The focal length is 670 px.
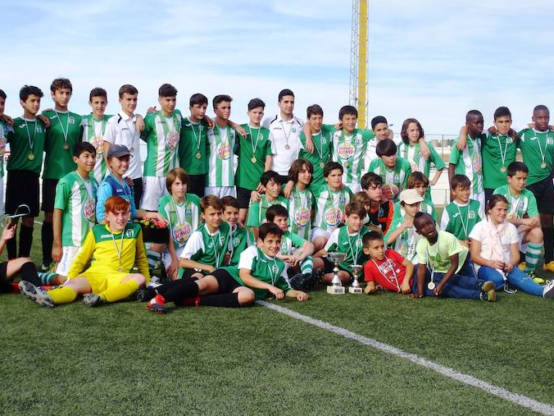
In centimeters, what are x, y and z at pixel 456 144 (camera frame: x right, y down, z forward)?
(233, -81, 878)

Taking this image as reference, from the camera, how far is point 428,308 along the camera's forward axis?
592 centimetres

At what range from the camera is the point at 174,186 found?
7161mm

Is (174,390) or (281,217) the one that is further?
(281,217)

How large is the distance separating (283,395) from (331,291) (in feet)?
10.7

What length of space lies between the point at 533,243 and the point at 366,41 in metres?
46.1

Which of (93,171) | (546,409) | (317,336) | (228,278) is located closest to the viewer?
(546,409)

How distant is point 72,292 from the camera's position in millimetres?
5774

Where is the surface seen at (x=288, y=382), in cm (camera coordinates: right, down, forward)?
(7, 97, 369)

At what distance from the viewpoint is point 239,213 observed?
25.8 feet

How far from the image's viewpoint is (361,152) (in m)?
9.01

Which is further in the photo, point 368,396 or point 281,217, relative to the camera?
point 281,217

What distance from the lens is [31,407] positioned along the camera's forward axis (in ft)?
10.5

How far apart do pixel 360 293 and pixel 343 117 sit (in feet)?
9.46

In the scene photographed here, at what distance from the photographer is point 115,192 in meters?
6.64

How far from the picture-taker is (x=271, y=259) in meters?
6.33

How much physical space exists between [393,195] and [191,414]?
19.2ft

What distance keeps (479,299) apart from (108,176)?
12.6 ft

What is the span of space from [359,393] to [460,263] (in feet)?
11.3

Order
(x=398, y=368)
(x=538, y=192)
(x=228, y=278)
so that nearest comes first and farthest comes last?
(x=398, y=368) → (x=228, y=278) → (x=538, y=192)

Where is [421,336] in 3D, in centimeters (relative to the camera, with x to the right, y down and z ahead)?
(105, 93, 487)

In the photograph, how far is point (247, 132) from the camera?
8.56 meters

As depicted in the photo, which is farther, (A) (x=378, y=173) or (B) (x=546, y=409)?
(A) (x=378, y=173)
